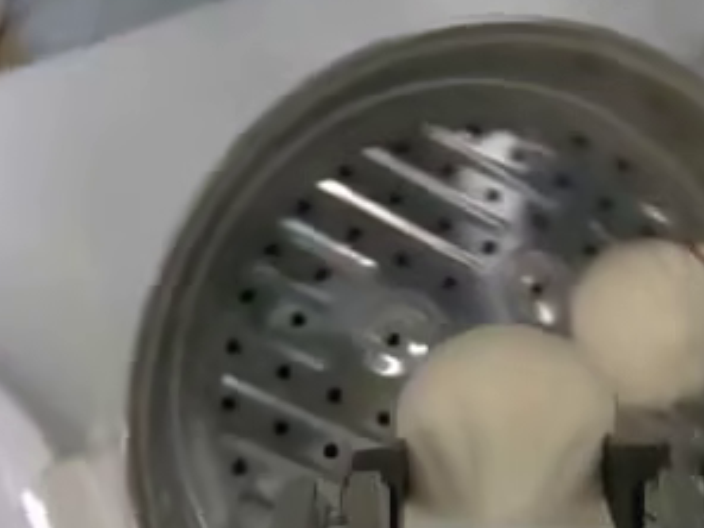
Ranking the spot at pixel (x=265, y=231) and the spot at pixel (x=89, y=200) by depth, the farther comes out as the spot at pixel (x=89, y=200).
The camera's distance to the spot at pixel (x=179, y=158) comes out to 503 millimeters.
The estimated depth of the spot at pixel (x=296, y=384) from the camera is 358 millimeters.
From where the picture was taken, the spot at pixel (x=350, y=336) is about 358 millimeters away.
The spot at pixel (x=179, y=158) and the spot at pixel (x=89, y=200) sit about 58 millimeters from each other.
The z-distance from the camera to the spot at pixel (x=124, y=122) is 501 millimeters.
